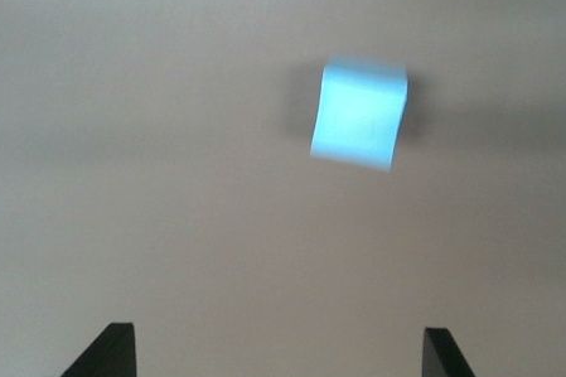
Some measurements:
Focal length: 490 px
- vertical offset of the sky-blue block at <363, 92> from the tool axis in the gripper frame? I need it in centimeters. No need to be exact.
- Move 10 centimeters up.
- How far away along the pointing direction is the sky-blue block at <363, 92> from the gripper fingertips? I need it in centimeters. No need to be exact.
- 20 centimeters forward.
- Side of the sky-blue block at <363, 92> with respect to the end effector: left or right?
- Looks like right.
